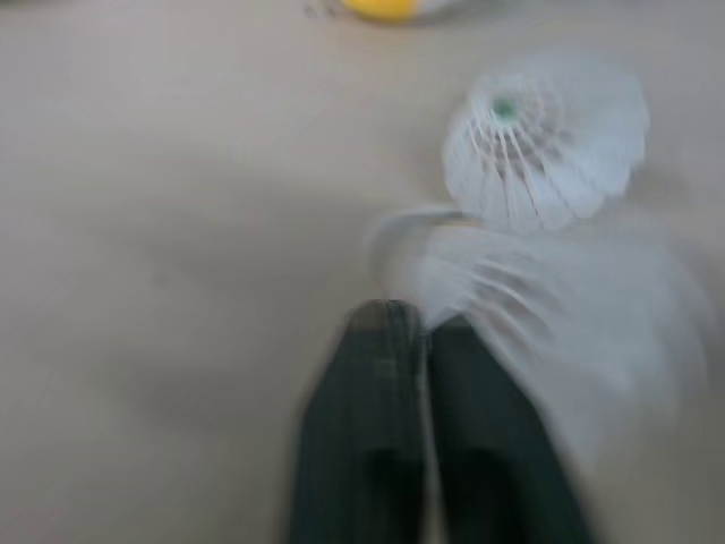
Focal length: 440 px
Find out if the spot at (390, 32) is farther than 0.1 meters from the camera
yes

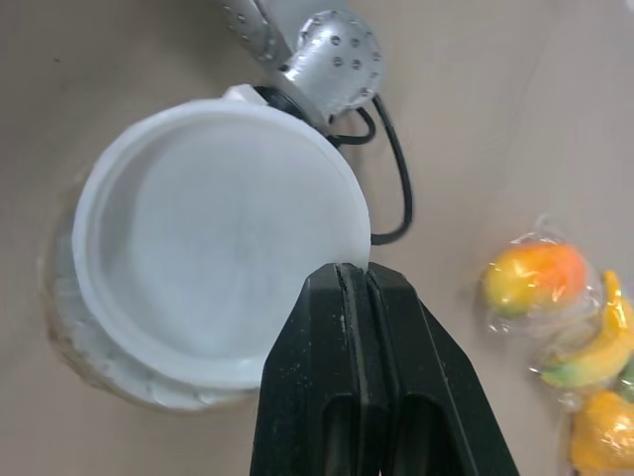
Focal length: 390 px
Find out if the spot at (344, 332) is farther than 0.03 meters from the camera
yes

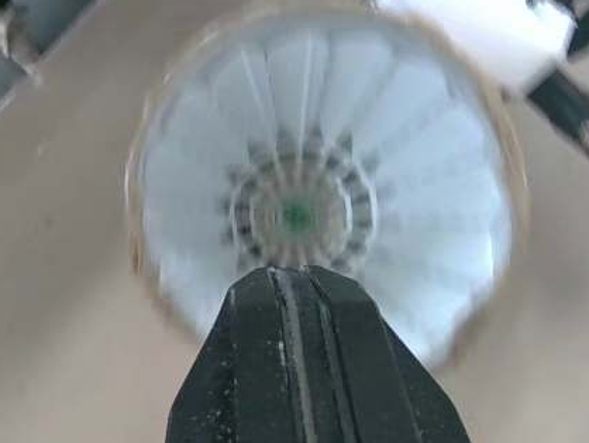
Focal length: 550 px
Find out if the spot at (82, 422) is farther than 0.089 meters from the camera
yes

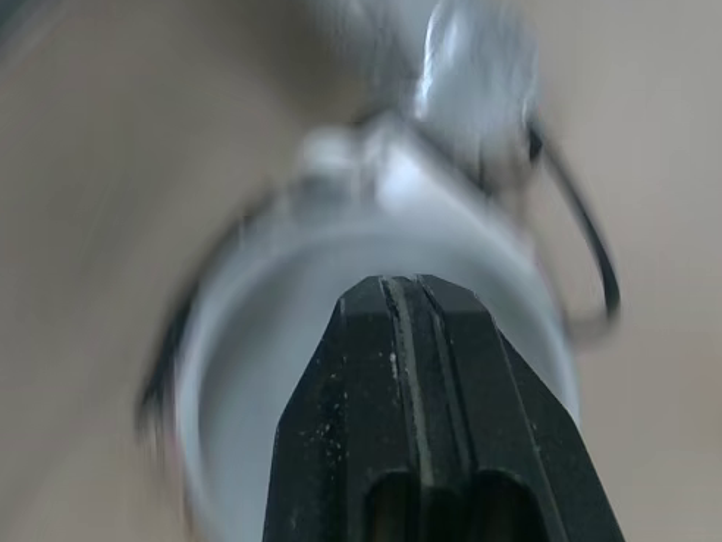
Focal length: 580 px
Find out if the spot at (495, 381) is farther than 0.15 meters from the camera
no

